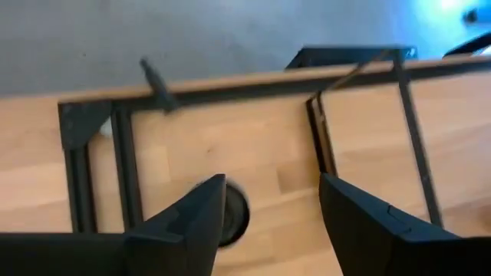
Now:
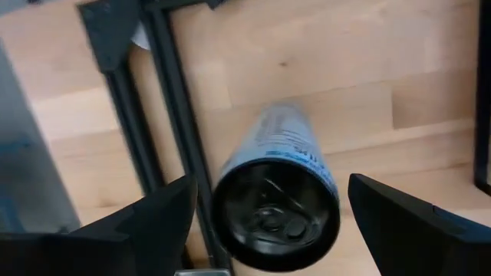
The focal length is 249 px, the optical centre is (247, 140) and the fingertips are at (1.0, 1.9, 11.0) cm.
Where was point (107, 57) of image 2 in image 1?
[74, 139]
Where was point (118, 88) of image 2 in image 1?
[76, 164]
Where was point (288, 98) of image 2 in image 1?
[212, 174]
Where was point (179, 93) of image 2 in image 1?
[131, 168]
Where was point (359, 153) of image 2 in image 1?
[261, 211]
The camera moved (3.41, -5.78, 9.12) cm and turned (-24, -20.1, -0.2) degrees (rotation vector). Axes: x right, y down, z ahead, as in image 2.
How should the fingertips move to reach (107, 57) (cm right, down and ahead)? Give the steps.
In image 1: (74, 139)
Lens distortion: small
Corrected for the turn = (74, 139) rotated by (24, 20.1, 0.2) degrees = (174, 36)
Parallax in x = 174 - 107 = 67 px
Pixels from centre = 174 - 247 = -73 px
Depth = (focal length · move right - pixels from centre · move ahead) / parallax = (249 · 3.41 - (-73) · 9.12) / 67 = (849.09 - (-665.76)) / 67 = 1514.85 / 67 = 22.6 cm
Right of the camera ≈ -12.8 cm
Down from the camera ≈ -7.7 cm
Offset = (right, down, depth) - fingertips = (-12.8, -7.7, 22.6) - (1.0, 1.9, 11.0) = (-13.8, -9.6, 11.6) cm
If I closed now, would that point be between the fingertips? no
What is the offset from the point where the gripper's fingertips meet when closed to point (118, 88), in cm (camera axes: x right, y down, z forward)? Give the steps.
In image 1: (76, 164)
Lens distortion: small
Corrected for the turn = (76, 164) rotated by (24, 20.1, 0.2) degrees = (179, 60)
Parallax in x = 179 - 118 = 61 px
Pixels from centre = 179 - 247 = -68 px
Depth = (focal length · move right - pixels from centre · move ahead) / parallax = (249 · 3.41 - (-68) · 9.12) / 61 = (849.09 - (-620.16)) / 61 = 1469.25 / 61 = 24.1 cm
Right of the camera = (x - centre x) · depth / focal length = (118 - 247) · 24.1 / 249 = -12.5 cm
Down from the camera = (y - centre y) · depth / focal length = (88 - 140) · 24.1 / 249 = -5.0 cm
Offset = (right, down, depth) - fingertips = (-12.5, -5.0, 24.1) - (1.0, 1.9, 11.0) = (-13.5, -6.9, 13.1) cm
If I closed now, would that point be between the fingertips? no
